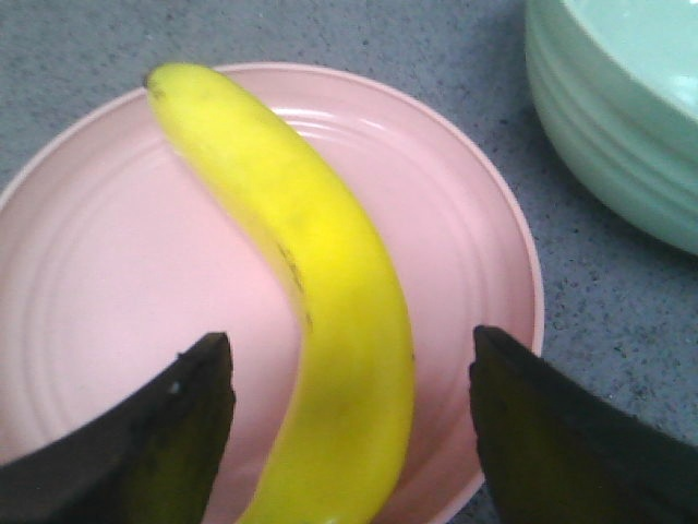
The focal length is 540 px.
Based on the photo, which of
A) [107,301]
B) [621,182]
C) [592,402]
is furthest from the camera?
[107,301]

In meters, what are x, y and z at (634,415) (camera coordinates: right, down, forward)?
(0.106, 0.065, 0.202)

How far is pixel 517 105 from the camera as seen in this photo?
0.902ft

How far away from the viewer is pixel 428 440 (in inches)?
7.03

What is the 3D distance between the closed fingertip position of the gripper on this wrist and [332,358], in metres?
0.043

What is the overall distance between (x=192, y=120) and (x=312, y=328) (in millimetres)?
90

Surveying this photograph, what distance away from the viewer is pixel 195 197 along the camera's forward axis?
0.230 m

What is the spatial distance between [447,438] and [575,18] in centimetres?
13.7

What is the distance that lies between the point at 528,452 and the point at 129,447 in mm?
59

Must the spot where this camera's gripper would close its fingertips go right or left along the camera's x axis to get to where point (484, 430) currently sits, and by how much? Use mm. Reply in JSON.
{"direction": "right", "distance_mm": 27}

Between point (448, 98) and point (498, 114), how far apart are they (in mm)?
26

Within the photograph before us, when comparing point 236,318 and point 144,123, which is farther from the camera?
point 144,123

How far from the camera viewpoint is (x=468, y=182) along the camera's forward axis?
223mm

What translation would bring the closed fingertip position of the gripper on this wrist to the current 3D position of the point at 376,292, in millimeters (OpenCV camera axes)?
(9, -17, 54)

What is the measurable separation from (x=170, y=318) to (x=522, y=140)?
0.181m

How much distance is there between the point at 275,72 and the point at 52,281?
0.129 meters

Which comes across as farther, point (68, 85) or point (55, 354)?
point (68, 85)

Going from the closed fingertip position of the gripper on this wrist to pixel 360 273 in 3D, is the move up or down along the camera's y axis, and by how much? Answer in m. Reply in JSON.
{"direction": "up", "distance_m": 0.022}

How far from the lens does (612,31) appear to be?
0.880 ft

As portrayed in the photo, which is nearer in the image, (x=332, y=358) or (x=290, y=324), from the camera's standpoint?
(x=332, y=358)

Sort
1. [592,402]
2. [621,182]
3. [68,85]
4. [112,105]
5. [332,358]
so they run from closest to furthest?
[592,402], [332,358], [621,182], [112,105], [68,85]

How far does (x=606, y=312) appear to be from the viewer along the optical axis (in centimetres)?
22.2

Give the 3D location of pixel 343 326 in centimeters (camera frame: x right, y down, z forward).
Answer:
(-0.2, 2.6, 16.2)

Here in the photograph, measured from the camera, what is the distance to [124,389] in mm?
187

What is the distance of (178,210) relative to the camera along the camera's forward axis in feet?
0.744

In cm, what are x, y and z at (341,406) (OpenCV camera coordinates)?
(-0.2, 4.7, 15.1)

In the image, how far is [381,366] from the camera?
15.9cm
